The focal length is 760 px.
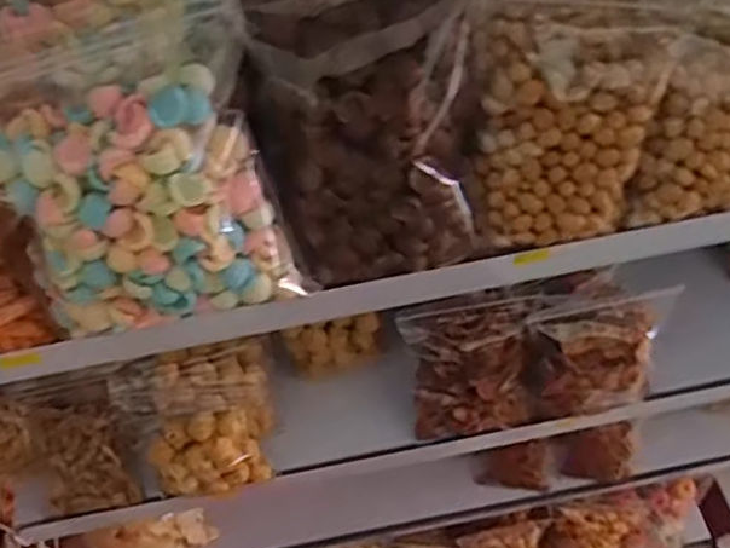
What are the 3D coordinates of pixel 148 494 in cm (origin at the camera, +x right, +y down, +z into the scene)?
(-19.0, 19.2, 64.8)

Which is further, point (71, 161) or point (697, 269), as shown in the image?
point (697, 269)

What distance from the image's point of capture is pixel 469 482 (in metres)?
0.95

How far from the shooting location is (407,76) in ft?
1.08

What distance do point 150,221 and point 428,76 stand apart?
13.7 cm

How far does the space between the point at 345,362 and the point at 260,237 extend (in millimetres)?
337

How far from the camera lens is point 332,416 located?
2.283ft

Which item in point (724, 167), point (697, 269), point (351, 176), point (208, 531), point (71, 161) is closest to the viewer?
point (71, 161)

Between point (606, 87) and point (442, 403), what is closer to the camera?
point (606, 87)

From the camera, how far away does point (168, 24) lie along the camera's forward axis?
35.2cm

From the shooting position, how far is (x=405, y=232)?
14.80 inches

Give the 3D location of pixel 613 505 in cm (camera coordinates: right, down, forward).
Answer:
(38.9, 36.2, 118.8)

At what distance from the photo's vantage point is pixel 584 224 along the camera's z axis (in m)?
0.40

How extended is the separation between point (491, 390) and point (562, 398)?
0.06m

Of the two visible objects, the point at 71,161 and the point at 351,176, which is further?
the point at 351,176

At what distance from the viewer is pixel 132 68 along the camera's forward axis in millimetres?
346

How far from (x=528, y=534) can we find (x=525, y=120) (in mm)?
947

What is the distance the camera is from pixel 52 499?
627mm

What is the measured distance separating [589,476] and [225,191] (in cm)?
76.1

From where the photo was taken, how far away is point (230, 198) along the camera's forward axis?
0.34 m

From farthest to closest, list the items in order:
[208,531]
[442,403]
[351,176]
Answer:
[208,531] > [442,403] > [351,176]

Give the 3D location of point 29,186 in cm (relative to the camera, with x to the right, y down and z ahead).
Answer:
(-14.1, -3.6, 31.3)

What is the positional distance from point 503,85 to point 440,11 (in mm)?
61
